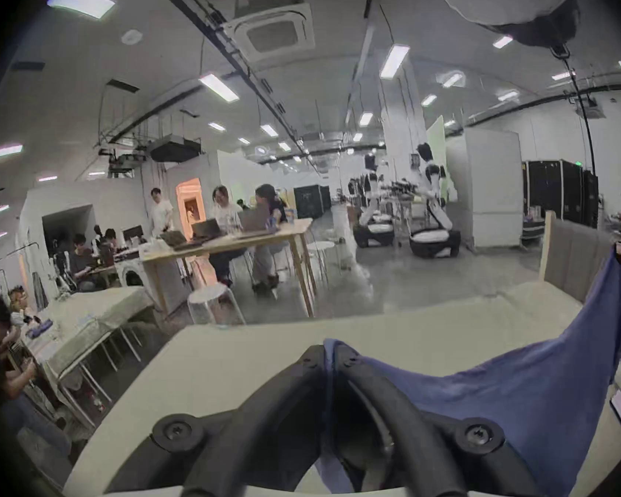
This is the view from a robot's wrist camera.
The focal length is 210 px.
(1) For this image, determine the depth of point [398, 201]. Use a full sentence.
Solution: Looking through the camera, point [398, 201] is about 342 cm away.
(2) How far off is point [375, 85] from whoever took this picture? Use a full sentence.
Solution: The z-distance from the camera to point [375, 85] is 518 cm.
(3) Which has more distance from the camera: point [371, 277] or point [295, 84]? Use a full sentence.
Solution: Between point [295, 84] and point [371, 277], the object deeper in the scene is point [295, 84].
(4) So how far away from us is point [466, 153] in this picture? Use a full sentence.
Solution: Point [466, 153] lies at roughly 217 cm from the camera.
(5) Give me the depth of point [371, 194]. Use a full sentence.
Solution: The camera sees point [371, 194] at a depth of 325 cm.
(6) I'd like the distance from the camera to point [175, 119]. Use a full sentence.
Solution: From the viewpoint of this photo, point [175, 119] is 556 cm away.
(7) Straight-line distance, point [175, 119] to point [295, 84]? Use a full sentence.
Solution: A straight line from point [175, 119] to point [295, 84] would be 432 cm long.
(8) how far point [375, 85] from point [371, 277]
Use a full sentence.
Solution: From point [375, 85] to point [371, 277] it is 638 cm.
